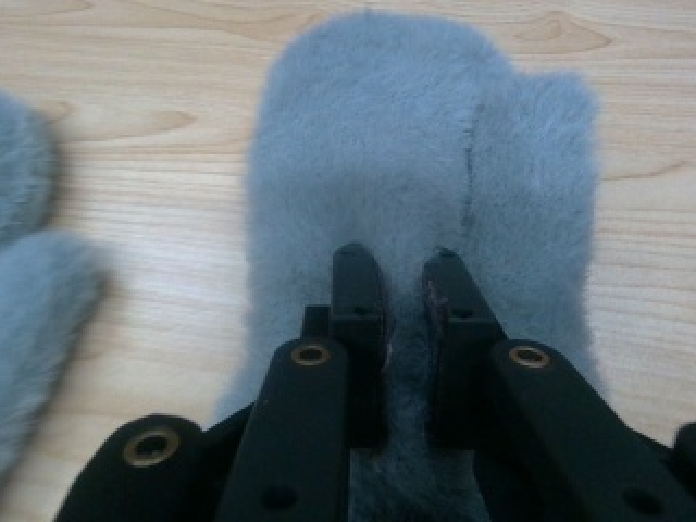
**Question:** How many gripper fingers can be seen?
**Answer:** Two fingers

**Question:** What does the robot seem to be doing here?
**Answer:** It seems to be reaching down to pick up or move a fluffy mitten-shaped item.

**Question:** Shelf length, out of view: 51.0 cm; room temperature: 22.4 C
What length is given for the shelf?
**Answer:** The shelf's length is given as 51.0 cm.

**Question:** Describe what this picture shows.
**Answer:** A black gripper is held over a fluffy grey-blue mitten-shaped item on a light wood-grain surface, with more of the same fuzzy material at the left edge.

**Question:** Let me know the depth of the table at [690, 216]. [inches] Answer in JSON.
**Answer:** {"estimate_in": 6.3}

